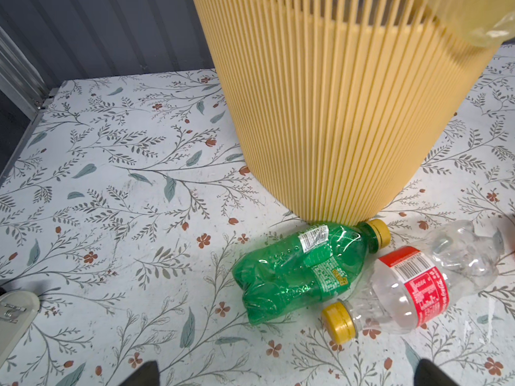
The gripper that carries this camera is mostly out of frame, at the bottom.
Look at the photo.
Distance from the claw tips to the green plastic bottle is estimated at 142 mm.
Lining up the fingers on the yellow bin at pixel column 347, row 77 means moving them 35 mm right and 93 mm up.
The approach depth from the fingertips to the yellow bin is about 96 mm.
